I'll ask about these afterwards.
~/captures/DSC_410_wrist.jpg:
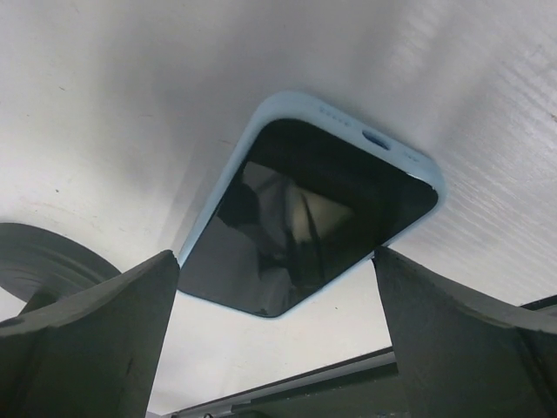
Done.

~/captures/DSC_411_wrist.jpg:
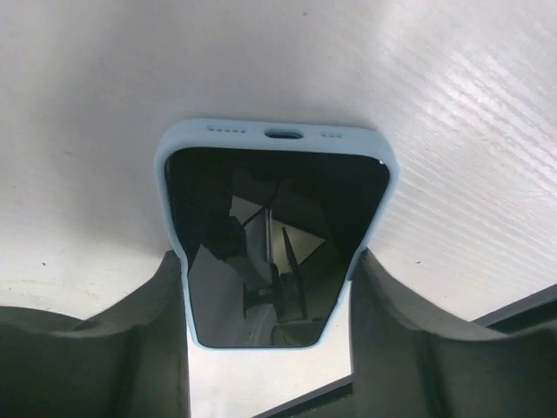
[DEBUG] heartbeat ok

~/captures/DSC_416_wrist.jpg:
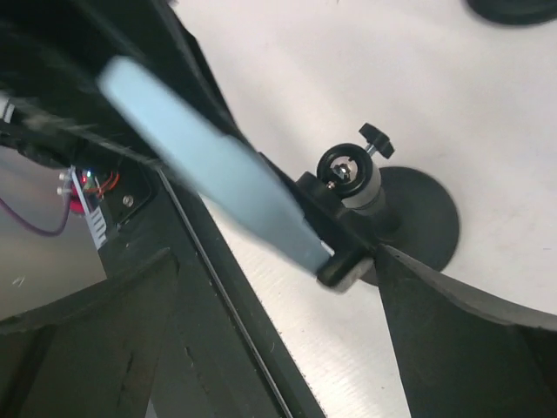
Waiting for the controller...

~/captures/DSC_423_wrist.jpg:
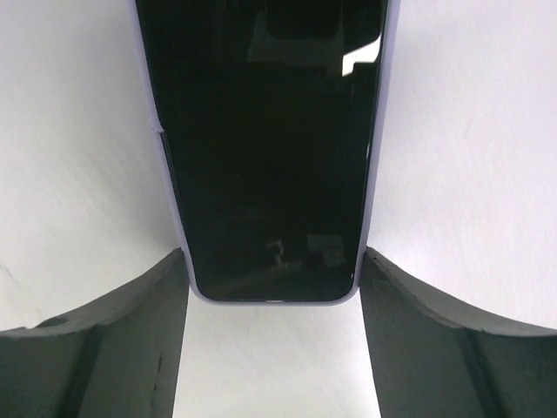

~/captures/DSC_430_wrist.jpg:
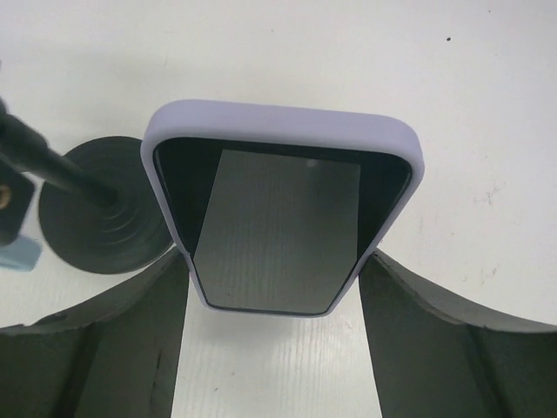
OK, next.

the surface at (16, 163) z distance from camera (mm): 140
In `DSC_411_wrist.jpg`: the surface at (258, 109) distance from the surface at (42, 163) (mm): 73
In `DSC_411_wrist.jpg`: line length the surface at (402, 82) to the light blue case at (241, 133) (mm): 47
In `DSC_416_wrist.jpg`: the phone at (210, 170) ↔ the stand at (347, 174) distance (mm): 97
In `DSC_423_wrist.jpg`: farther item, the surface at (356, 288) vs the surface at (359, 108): surface at (356, 288)
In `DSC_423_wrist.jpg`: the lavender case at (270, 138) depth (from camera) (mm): 106
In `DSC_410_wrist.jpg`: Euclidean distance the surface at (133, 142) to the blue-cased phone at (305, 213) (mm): 78
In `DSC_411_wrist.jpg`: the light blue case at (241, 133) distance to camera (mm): 95
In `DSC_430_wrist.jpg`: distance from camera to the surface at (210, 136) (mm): 83
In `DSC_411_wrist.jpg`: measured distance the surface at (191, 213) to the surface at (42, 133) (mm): 50
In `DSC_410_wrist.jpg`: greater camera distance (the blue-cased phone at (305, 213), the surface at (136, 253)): surface at (136, 253)
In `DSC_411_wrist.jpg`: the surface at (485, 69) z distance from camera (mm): 91
